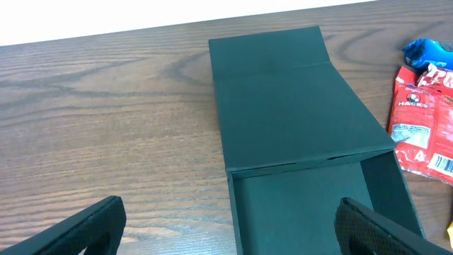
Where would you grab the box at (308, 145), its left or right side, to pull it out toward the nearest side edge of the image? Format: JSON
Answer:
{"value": "right"}
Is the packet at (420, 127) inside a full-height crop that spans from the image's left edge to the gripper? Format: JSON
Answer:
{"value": "no"}
